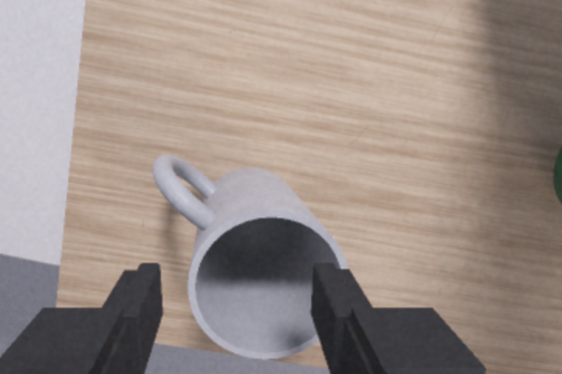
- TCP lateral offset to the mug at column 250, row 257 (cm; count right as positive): +1.0
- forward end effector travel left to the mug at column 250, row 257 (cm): 14.4
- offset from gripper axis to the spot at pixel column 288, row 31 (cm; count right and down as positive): (+3.2, -9.2)
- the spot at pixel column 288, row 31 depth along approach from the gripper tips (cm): 15.6
